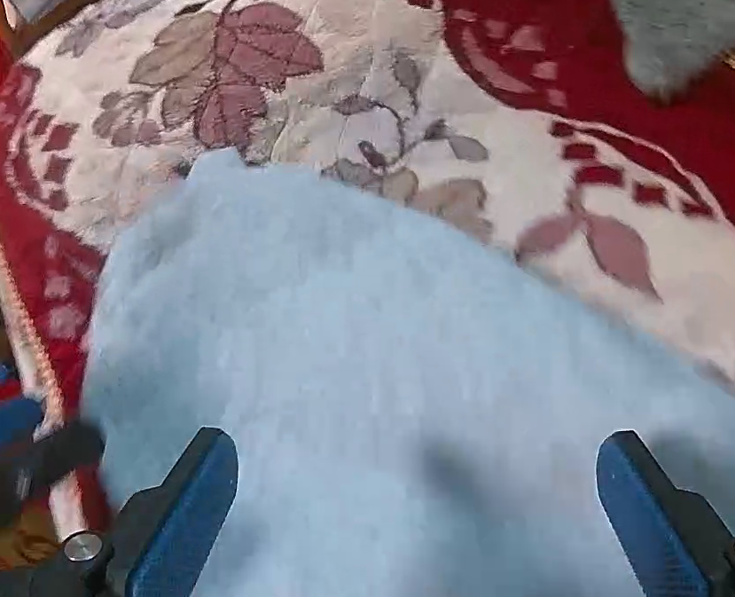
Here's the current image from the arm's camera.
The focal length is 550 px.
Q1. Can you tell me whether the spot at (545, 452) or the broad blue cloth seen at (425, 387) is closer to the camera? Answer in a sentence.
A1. Of the broad blue cloth seen at (425, 387) and the spot at (545, 452), the one nearer the lens is the spot at (545, 452).

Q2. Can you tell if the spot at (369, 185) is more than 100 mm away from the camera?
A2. Yep.

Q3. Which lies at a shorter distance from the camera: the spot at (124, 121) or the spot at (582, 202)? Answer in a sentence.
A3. Between the spot at (124, 121) and the spot at (582, 202), the one more in the foreground is the spot at (582, 202).

